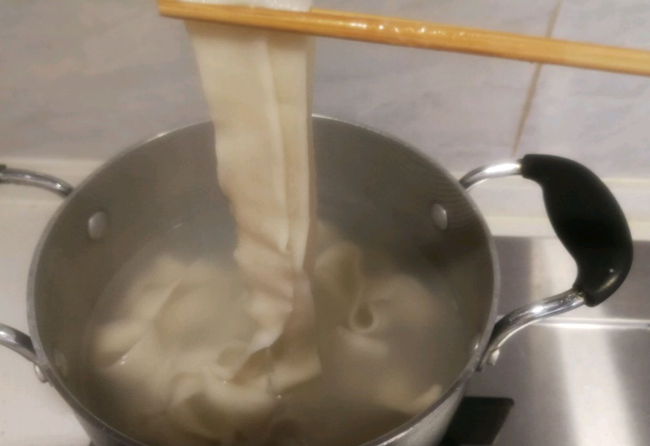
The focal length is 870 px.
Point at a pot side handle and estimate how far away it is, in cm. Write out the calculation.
Location: (575, 232)
Opposite edges: (563, 312), (571, 160)
Apparent size = sqrt((571 - 563)**2 + (312 - 160)**2) = 152 px
Actual size ~ 7.0 cm
Depth = focal length * actual size / apparent size = 870 * 7.0 / 152 = 40.1 cm
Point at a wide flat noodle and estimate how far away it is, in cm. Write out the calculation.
Location: (268, 181)
Opposite edges: (247, 30), (294, 383)
Apparent size = sqrt((294 - 247)**2 + (383 - 30)**2) = 356 px
Actual size ~ 16.1 cm
Depth = focal length * actual size / apparent size = 870 * 16.1 / 356 = 39.3 cm
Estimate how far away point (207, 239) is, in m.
0.53
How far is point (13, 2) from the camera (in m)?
0.44
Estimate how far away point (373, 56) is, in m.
0.47
